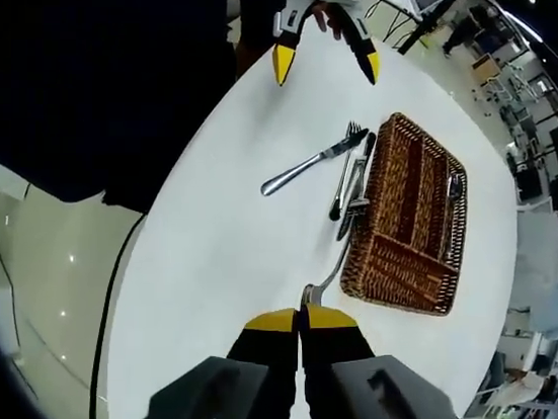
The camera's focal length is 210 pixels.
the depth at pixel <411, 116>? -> 0.425 m
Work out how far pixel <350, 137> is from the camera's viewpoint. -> 0.360 m
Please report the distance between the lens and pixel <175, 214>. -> 0.288 m
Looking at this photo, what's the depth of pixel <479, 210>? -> 0.430 m
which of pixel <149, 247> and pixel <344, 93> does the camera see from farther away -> Pixel <344, 93>
